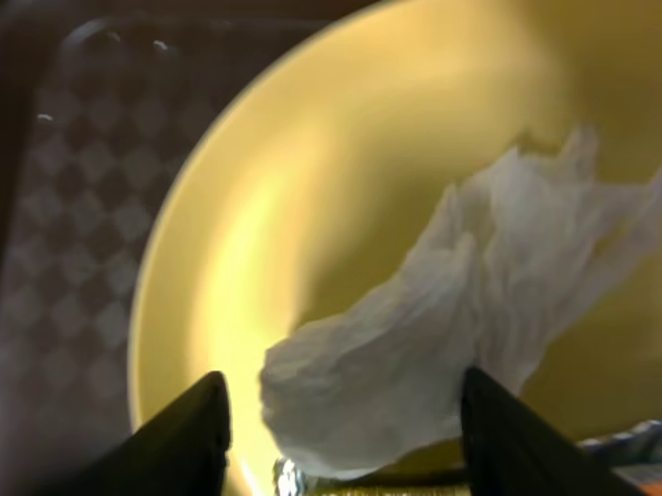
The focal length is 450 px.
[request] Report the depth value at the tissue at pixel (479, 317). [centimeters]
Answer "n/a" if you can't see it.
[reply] 11.0 centimetres
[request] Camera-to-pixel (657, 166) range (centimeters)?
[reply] 11.1 centimetres
